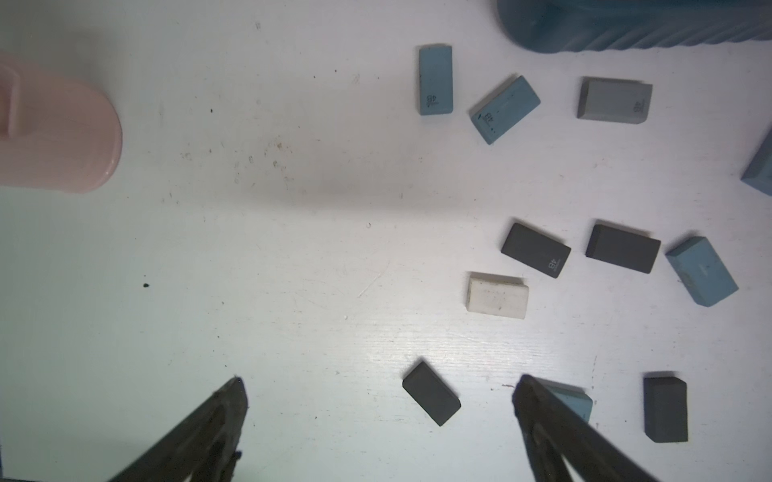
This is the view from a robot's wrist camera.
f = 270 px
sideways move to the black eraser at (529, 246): Right 114 mm
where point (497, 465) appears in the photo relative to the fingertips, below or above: Below
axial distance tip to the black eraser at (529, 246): 122 mm
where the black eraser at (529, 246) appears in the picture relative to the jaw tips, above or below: Above
